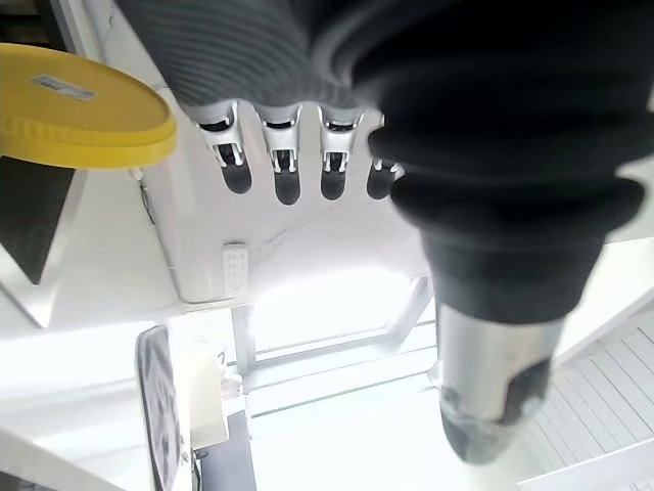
### Compute the depth of the spot at pixel (33, 462) in camera coordinates.
a. 41.7 centimeters
b. 23.7 centimeters
b

### Pick the farther one: the spot at pixel (161, 361) or the spot at pixel (237, 55).
a. the spot at pixel (161, 361)
b. the spot at pixel (237, 55)
a

### How far away from the viewer does the spot at pixel (229, 241) sit?
a. 87.3 centimeters
b. 303.4 centimeters
c. 162.7 centimeters
a

### camera distance: the spot at pixel (338, 227) less than the spot at pixel (38, 211)?
a. Yes
b. No
b

### From the camera, how far is the spot at pixel (410, 253)?
a. 79.6 centimeters
b. 117.6 centimeters
b

